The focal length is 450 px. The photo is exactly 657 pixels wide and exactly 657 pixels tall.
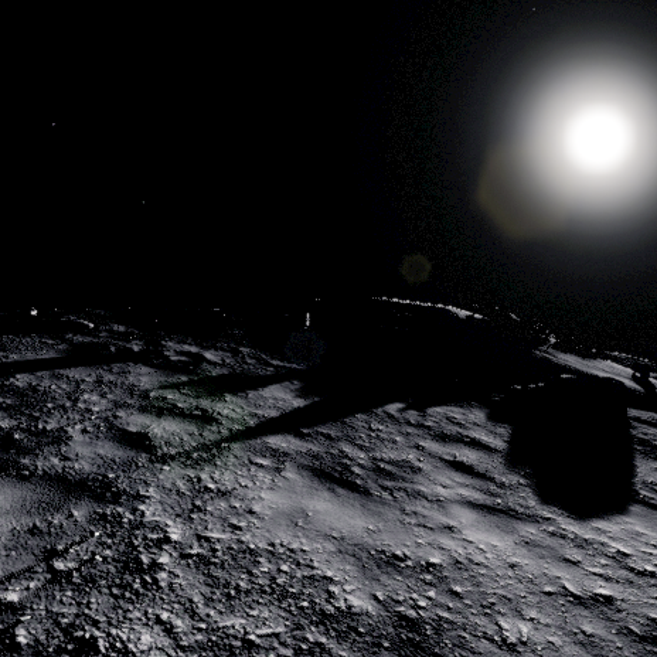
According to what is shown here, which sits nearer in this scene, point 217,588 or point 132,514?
point 217,588

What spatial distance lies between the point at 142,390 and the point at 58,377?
1.25 meters

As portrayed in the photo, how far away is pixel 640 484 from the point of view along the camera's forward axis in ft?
20.8

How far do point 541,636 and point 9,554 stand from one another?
3.62 metres

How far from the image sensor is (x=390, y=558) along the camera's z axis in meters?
3.70

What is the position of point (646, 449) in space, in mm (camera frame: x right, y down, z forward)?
(5925, 2256, 8044)

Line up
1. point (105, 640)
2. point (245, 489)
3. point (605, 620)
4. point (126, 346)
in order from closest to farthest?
point (105, 640) < point (605, 620) < point (245, 489) < point (126, 346)

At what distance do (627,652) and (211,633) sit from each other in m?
2.62

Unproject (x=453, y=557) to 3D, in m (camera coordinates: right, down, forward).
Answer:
(1.06, 1.89, 3.79)

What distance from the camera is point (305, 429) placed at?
6620 millimetres

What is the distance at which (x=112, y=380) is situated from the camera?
24.6 ft

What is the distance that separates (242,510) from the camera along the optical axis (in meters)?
4.27

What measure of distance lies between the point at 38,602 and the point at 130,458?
2.20 m

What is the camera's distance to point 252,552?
3.65m

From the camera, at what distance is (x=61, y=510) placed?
158 inches

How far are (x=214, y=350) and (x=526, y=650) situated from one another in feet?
28.3

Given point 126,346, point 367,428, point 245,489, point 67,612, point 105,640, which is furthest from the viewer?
point 126,346

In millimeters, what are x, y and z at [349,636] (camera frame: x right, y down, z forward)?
(143, 1874, 2873)

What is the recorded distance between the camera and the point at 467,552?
3.89 meters

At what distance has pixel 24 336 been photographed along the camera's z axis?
30.4 ft

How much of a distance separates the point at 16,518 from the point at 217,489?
5.10 ft

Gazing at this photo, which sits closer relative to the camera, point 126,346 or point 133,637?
point 133,637

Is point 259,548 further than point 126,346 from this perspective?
No
